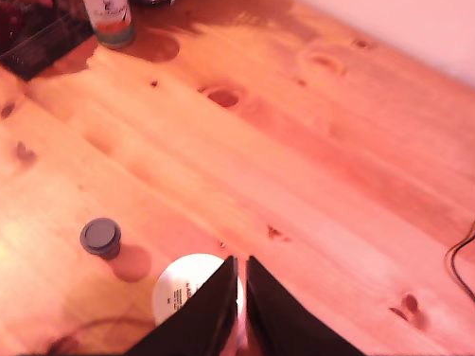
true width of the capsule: 36 mm
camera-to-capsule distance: 399 mm
